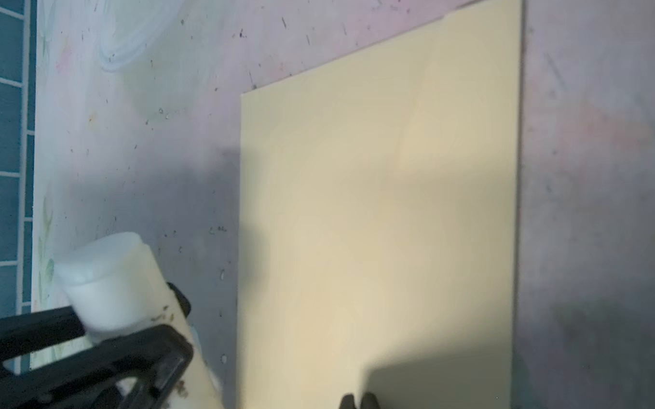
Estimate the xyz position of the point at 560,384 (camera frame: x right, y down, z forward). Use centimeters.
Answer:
(4.9, 3.6, 6.3)

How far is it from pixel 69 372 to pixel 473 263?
0.358 ft

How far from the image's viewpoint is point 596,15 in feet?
0.209

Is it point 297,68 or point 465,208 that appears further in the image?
point 297,68

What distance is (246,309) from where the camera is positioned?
140mm

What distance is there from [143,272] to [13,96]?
2.036 ft

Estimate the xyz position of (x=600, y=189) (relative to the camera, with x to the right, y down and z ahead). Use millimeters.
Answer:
(55, -3, 61)

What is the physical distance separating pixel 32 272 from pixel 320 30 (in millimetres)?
654

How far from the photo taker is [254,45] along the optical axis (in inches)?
5.68

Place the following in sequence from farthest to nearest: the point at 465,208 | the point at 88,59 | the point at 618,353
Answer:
the point at 88,59, the point at 465,208, the point at 618,353

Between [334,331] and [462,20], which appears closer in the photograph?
[462,20]

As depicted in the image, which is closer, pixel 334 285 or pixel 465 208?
pixel 465 208

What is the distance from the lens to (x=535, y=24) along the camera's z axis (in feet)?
0.234

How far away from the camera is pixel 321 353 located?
0.109 m

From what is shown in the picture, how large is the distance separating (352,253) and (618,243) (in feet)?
0.215

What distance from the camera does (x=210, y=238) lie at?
0.535ft

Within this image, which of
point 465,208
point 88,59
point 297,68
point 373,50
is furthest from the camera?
point 88,59

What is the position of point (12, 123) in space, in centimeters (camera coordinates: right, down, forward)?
(-46.5, -11.0, 53.7)

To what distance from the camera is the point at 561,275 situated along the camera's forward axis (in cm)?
6.4

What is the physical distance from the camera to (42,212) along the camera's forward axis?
0.456m

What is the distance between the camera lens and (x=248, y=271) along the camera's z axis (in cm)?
14.0

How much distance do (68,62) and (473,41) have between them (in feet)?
1.412

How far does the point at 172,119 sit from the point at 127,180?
7.7cm
